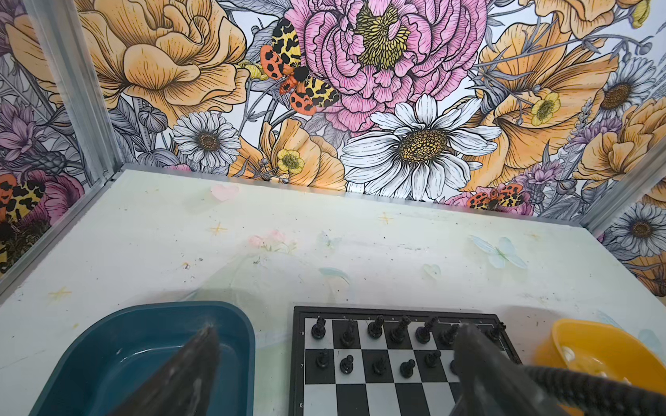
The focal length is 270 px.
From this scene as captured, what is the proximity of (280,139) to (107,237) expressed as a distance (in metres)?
0.322

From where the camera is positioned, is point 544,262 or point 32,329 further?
point 544,262

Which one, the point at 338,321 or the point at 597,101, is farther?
the point at 597,101

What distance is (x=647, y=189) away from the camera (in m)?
0.635

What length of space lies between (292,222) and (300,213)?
0.100 feet

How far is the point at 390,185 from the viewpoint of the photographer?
2.090ft

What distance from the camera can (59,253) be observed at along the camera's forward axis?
385 millimetres

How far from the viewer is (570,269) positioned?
57.3 cm

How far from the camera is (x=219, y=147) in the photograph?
0.558m

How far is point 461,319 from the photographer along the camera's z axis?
40.9 centimetres

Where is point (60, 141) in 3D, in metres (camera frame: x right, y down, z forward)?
(-0.456, -0.104, 0.449)

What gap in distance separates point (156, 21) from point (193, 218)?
30.3 centimetres

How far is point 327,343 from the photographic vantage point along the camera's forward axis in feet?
1.138

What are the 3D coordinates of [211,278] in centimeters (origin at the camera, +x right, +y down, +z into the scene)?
(-17.9, 9.5, 40.2)

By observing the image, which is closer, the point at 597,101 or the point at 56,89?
the point at 56,89

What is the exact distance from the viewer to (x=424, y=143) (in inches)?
22.35

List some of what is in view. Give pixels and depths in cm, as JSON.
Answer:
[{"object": "blue tray", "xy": [92, 356], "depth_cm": 27.5}]

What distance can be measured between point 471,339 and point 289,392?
27.6cm
